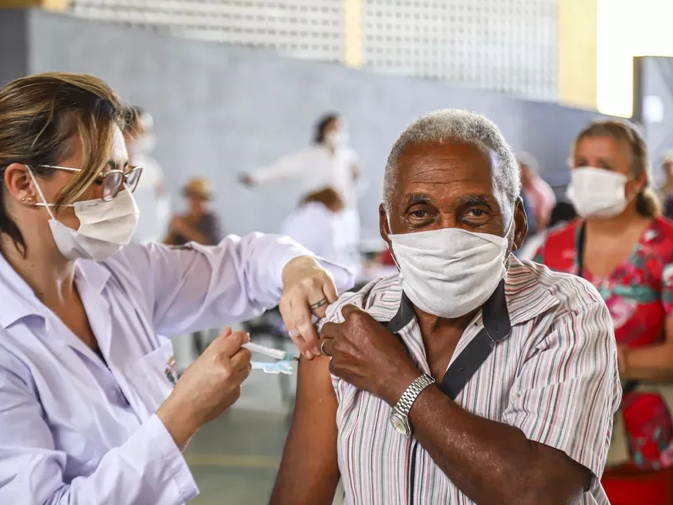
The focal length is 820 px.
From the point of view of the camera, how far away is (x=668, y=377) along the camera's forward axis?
2311 millimetres

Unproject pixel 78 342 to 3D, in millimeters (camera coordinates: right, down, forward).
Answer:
(-538, 187, 1701)

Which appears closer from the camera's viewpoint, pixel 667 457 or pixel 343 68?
pixel 667 457

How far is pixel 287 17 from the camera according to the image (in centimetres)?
1195

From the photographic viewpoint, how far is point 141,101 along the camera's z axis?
8763 millimetres

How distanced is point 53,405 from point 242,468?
2.99m

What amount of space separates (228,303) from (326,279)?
1.42 ft

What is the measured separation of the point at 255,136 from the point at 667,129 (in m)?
4.70

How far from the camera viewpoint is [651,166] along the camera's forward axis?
278 cm

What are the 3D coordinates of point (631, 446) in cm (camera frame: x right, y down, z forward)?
(81, 53, 227)

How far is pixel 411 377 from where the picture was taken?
1316 millimetres

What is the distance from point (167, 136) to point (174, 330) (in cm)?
711

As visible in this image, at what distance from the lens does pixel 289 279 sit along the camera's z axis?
71.9 inches

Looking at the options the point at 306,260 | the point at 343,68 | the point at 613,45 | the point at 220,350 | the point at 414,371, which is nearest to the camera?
the point at 414,371

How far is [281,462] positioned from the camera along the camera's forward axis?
1.55 meters

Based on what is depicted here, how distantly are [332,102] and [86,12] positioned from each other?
3.39m

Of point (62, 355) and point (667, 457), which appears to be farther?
point (667, 457)

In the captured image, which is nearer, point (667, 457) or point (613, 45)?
point (667, 457)

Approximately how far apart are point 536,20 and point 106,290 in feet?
49.6

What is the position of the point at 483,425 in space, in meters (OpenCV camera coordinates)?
(0.23, 0.27, 1.27)

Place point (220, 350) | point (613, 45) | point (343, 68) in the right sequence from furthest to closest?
point (343, 68) > point (613, 45) > point (220, 350)

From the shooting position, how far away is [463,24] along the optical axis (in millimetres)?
14524

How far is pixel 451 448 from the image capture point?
1.26m
